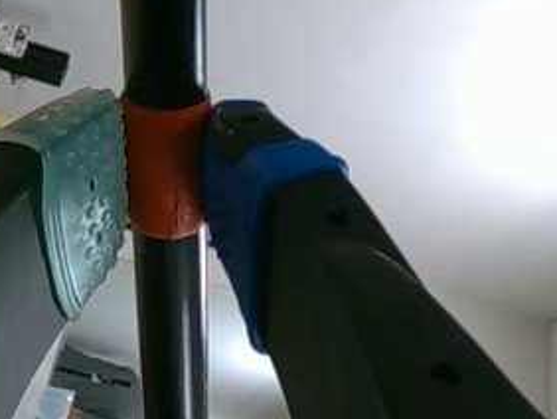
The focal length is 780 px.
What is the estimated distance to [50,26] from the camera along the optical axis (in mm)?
1855

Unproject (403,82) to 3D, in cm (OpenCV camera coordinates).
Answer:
(29.9, -30.7, 185.1)

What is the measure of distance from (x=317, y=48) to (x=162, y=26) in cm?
172.4

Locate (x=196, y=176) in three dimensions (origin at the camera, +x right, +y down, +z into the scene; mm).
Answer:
(-13, -5, 126)

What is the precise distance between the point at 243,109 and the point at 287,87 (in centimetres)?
183.8

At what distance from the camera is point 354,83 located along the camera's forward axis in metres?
1.887

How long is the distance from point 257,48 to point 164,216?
1742mm

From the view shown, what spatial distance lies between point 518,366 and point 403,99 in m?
1.326

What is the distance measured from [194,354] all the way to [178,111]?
0.048 m

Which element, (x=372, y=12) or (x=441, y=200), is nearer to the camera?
(x=372, y=12)

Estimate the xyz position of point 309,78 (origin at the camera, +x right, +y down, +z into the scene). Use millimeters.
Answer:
(74, -325, 1890)

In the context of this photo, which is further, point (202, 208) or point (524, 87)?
point (524, 87)

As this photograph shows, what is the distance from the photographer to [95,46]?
1.902m

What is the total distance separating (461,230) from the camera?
7.913 feet

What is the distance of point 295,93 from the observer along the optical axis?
195.5 centimetres

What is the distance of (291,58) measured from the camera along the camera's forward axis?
1.839 meters

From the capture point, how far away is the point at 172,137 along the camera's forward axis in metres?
0.121

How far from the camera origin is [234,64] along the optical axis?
1.885 meters

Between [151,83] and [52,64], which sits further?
[52,64]

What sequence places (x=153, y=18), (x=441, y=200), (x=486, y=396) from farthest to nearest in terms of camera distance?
(x=441, y=200), (x=153, y=18), (x=486, y=396)

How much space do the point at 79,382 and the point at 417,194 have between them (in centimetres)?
117.9

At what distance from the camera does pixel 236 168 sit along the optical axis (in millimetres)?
107

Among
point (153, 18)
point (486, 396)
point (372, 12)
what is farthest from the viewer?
point (372, 12)
